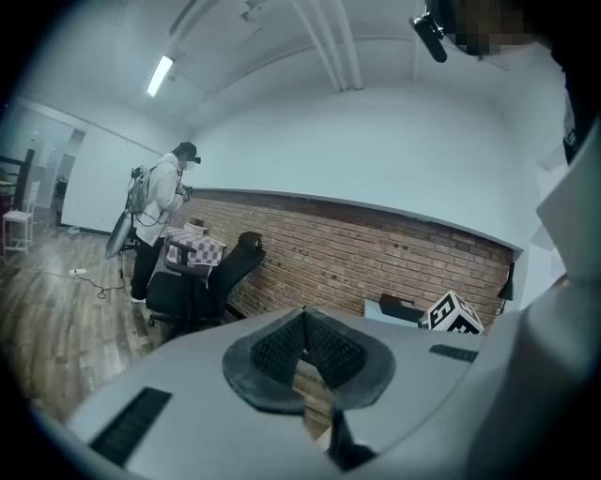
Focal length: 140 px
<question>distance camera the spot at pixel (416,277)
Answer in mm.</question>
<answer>838 millimeters.</answer>
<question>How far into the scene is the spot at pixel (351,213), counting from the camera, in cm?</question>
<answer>109.0 centimeters.</answer>
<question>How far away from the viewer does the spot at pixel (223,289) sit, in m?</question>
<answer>0.940 meters.</answer>
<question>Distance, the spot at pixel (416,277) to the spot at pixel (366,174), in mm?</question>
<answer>827 millimeters.</answer>
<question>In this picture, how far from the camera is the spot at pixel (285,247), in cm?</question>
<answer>129.5 centimeters.</answer>
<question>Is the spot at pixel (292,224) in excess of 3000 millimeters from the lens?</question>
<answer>No.</answer>
